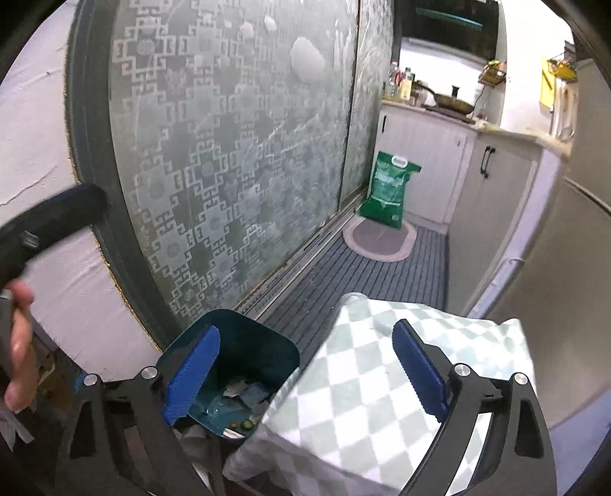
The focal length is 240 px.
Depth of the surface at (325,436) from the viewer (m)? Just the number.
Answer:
0.145
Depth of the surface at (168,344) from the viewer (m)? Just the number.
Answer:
0.407
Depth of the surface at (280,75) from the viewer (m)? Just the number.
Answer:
0.422
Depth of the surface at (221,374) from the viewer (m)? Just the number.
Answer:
0.538
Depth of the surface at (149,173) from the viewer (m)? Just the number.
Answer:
0.281
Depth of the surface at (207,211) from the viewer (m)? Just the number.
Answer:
0.425
